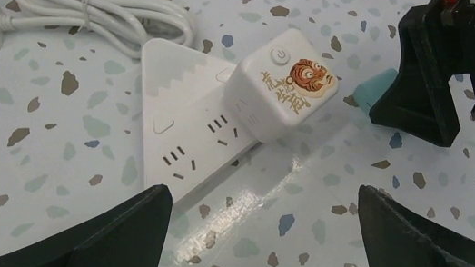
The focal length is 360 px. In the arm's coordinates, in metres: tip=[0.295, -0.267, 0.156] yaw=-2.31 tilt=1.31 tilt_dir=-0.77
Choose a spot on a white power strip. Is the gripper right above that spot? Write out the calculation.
White power strip: at (192, 135)
Where the gripper would land: (245, 247)
Offset right in the picture ~ -0.045 m
Offset up in the picture ~ 0.076 m
Picture right, in the arm's axes = (cos(yaw), sin(yaw)) = (cos(-2.31), sin(-2.31)) = (-0.674, -0.739)
Picture up, in the arm's axes = (-sin(yaw), cos(yaw)) = (0.739, -0.674)
Move = offset right * picture right + offset up * picture up = -0.045 * (-0.674, -0.739) + 0.076 * (0.739, -0.674) = (0.086, -0.018) m
New position = tip + move = (0.295, -0.267) + (0.086, -0.018) = (0.381, -0.285) m
Distance to move = sqrt(0.086**2 + (-0.018)**2) = 0.088 m
Lined up (within 0.02 m)? 0.088 >= 0.02, so no
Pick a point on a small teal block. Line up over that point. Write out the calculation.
Small teal block: at (369, 93)
Where the gripper would land: (245, 247)
Offset right in the picture ~ 0.107 m
Offset up in the picture ~ 0.137 m
Picture right, in the arm's axes = (cos(yaw), sin(yaw)) = (cos(-2.31), sin(-2.31)) = (-0.674, -0.739)
Picture up, in the arm's axes = (-sin(yaw), cos(yaw)) = (0.739, -0.674)
Move = offset right * picture right + offset up * picture up = 0.107 * (-0.674, -0.739) + 0.137 * (0.739, -0.674) = (0.029, -0.171) m
New position = tip + move = (0.295, -0.267) + (0.029, -0.171) = (0.324, -0.438) m
Distance to move = sqrt(0.029**2 + (-0.171)**2) = 0.173 m
Lined up already (within 0.02 m)? 0.173 >= 0.02, so no
